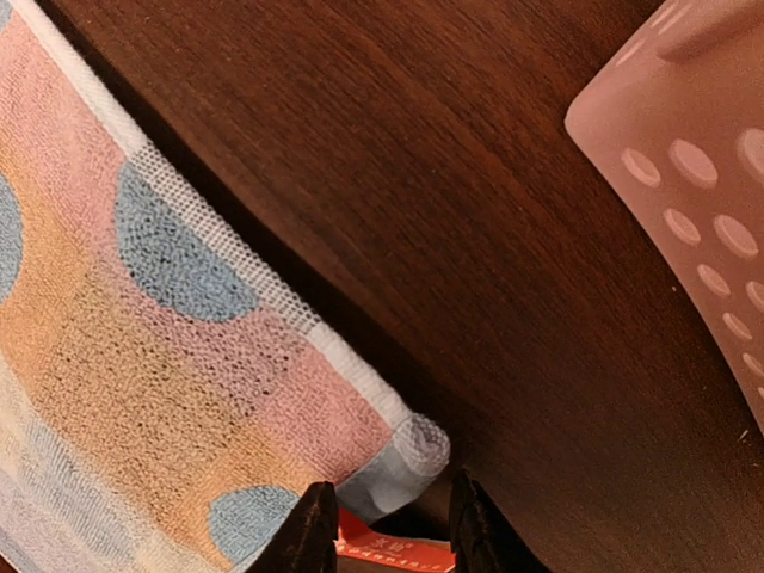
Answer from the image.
The orange tag at (362, 543) — how much sideways and how much up or down to line up?
left: 0.8 cm / down: 1.3 cm
Gripper needs to face the towel at (179, 396). What's the shift across and up/down?
left: 5.8 cm / up: 2.1 cm
Along the tool's pointing axis, how far past the tip is the towel at (179, 396)?
approx. 1.3 cm
